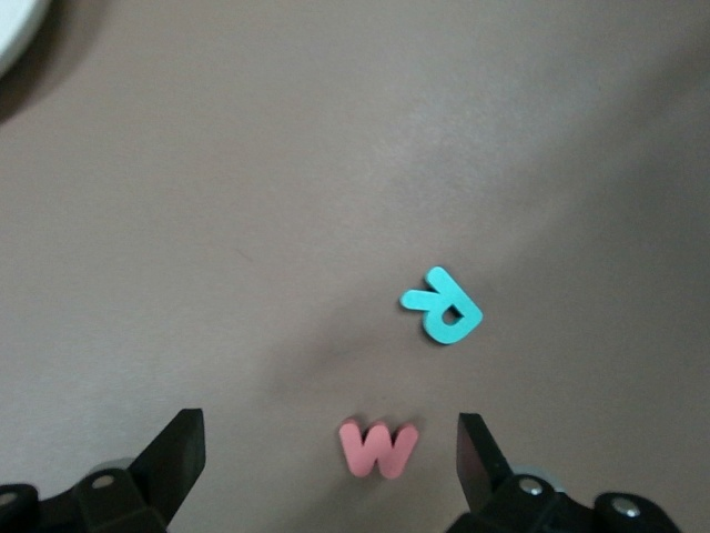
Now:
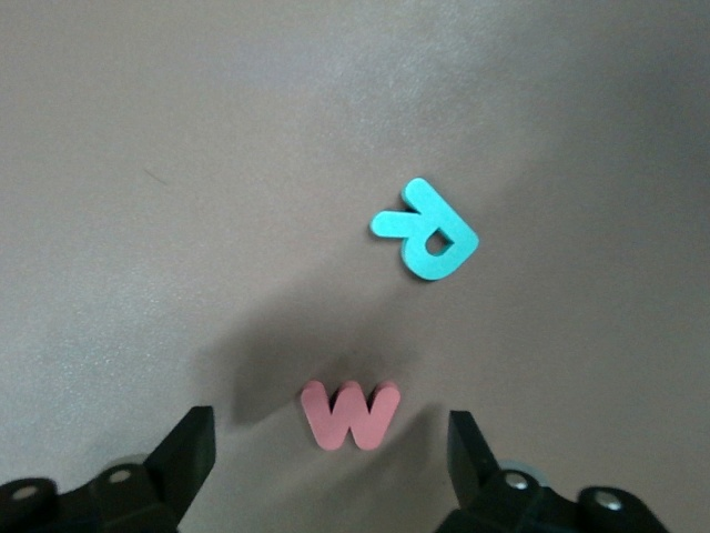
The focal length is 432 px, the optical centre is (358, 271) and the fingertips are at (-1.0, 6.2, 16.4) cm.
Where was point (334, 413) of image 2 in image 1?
[365, 446]
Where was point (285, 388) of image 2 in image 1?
[326, 423]
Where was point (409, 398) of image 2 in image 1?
[426, 438]
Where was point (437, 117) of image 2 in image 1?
[453, 222]
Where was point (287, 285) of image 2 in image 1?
[334, 342]
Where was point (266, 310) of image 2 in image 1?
[316, 360]
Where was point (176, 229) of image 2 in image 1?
[256, 295]
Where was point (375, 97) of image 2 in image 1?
[408, 206]
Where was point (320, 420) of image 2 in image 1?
[353, 452]
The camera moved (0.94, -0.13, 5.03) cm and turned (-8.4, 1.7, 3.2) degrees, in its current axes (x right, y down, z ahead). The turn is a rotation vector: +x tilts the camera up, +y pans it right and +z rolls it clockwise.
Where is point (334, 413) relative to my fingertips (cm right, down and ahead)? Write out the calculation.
Match in image 1: (365, 446)
Lens distortion: small
Without the rotation = (365, 446) rotated by (8.4, -1.7, -3.2) degrees = (360, 376)
Disparity in y = 376 - 413 = -37 px
Pixels from centre = 376 - 271 = 105 px
Depth = (focal length * move down - pixels from centre * move ahead) / disparity = (432 * (-0.13) - 105 * 5.03) / (-37) = (-56.16 - 528.15) / (-37) = -584.31 / (-37) = 15.8 cm
Right of the camera = (x - centre x) * depth / focal length = (334 - 358) * 15.8 / 432 = -0.9 cm
Down from the camera = (y - centre y) * depth / focal length = (413 - 271) * 15.8 / 432 = 5.2 cm
Offset = (right, down, depth) - fingertips = (-0.9, 5.2, 15.8) - (-1.0, 6.2, 16.4) = (0.1, -1.0, -0.6) cm
Between the fingers? maybe
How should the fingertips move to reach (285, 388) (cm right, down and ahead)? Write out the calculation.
Match in image 1: (326, 423)
Lens distortion: small
Without the rotation = (326, 423) rotated by (8.4, -1.7, -3.2) degrees = (321, 357)
Disparity in x = 321 - 285 = 36 px
Pixels from centre = 321 - 358 = -37 px
Depth = (focal length * move right - pixels from centre * move ahead) / disparity = (432 * 0.94 - (-37) * 5.03) / 36 = (406.08 - (-186.11)) / 36 = 592.19 / 36 = 16.4 cm
Right of the camera = (x - centre x) * depth / focal length = (285 - 358) * 16.4 / 432 = -2.8 cm
Down from the camera = (y - centre y) * depth / focal length = (388 - 271) * 16.4 / 432 = 4.4 cm
Offset = (right, down, depth) - fingertips = (-2.8, 4.4, 16.4) - (-1.0, 6.2, 16.4) = (-1.8, -1.8, 0.0) cm
Between the fingers? maybe
